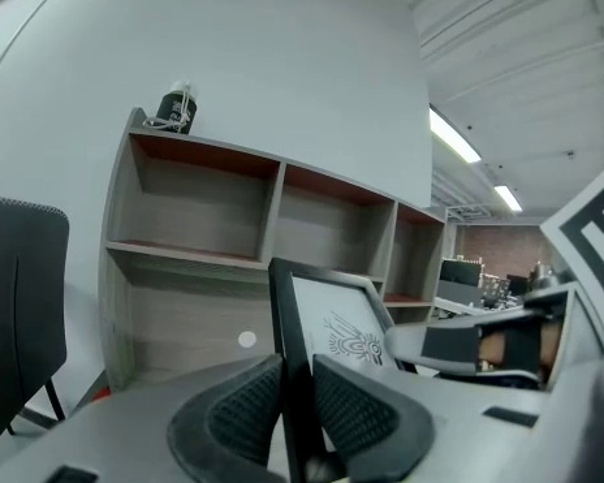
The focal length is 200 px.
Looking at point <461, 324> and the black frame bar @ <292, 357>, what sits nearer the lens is point <461, 324>.
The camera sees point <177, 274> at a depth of 41.3 centimetres.
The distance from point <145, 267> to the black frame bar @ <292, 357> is 44.5 centimetres.
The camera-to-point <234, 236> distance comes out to 46.4 centimetres.
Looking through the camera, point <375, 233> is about 53.7 centimetres away.
